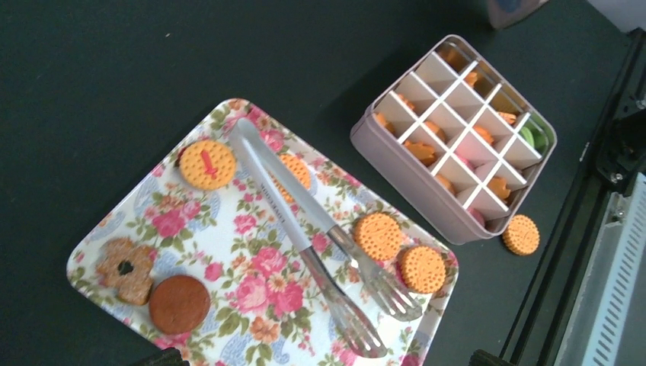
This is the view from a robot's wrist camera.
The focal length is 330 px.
Query: Depth reading at the point at column 101, row 64?
(A) 7.7 cm
(B) 15.6 cm
(C) 31.6 cm
Result: (C)
Query: Camera-to-point at column 300, row 288 range?
(A) 17.9 cm
(B) 85.5 cm
(C) 50.8 cm
(D) 30.1 cm
Result: (D)
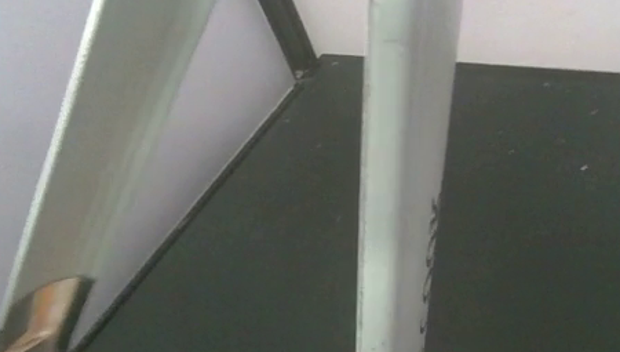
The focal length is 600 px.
Query: Depth reading at the point at column 189, row 115?
(A) 34.3 cm
(B) 69.1 cm
(C) 17.1 cm
(D) 8.5 cm
Result: (B)
Query: Camera-to-point at column 168, row 268 range?
(A) 31.1 cm
(B) 16.6 cm
(C) 8.8 cm
(D) 58.4 cm
Result: (D)
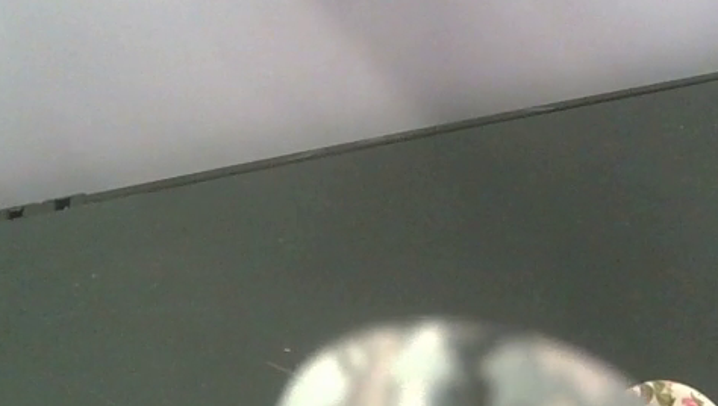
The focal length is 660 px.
Query: Depth reading at the point at column 223, row 159?
(A) 29.5 cm
(B) 52.5 cm
Result: (B)
Query: Camera-to-point at column 565, row 79 range?
(A) 129.1 cm
(B) 85.6 cm
(C) 37.6 cm
(D) 56.7 cm
Result: (D)
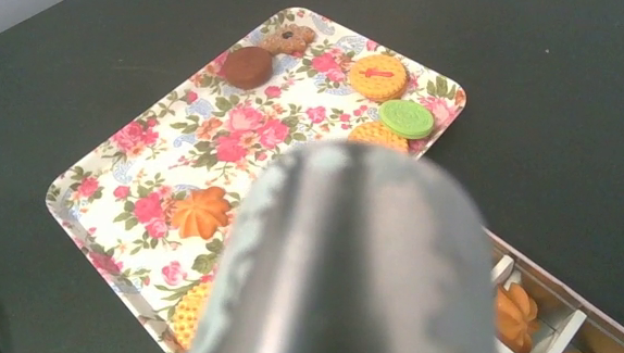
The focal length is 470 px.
Query: Depth reading at the point at column 416, row 98?
(A) 40.0 cm
(B) 68.9 cm
Result: (A)
Query: Camera-to-point at column 14, row 239 range?
(A) 69.1 cm
(B) 129.1 cm
(C) 36.9 cm
(D) 241.5 cm
Result: (C)
